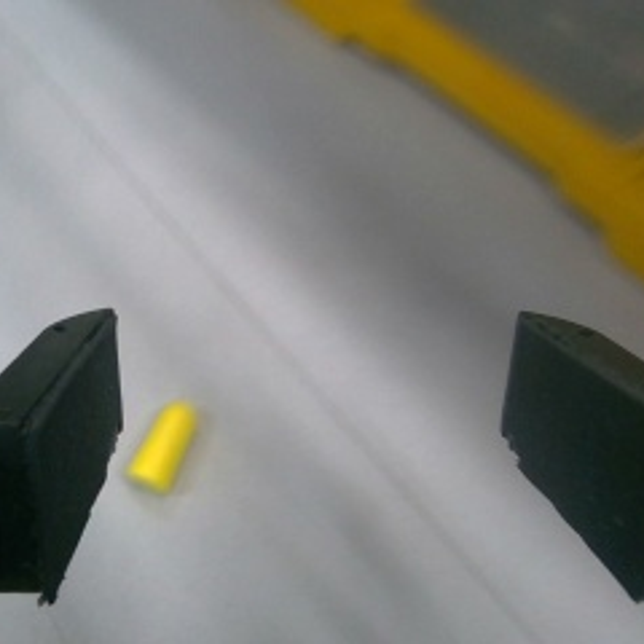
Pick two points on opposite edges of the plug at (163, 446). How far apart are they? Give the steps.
True size ≈ 2.5 cm
Opposite edges: (146, 486), (184, 400)
Size in the image = √((184 - 146)² + (486 - 400)²) = 94 px
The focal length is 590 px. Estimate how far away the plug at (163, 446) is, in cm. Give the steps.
Distance from the camera = focal length · true size / size in the image = 590 · 2.5 / 94 = 15.7 cm
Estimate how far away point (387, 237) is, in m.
0.202
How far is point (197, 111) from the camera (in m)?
0.235
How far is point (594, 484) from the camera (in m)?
0.080
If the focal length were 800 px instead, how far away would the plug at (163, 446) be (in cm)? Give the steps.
Distance from the camera = focal length · true size / size in the image = 800 · 2.5 / 94 = 21.3 cm
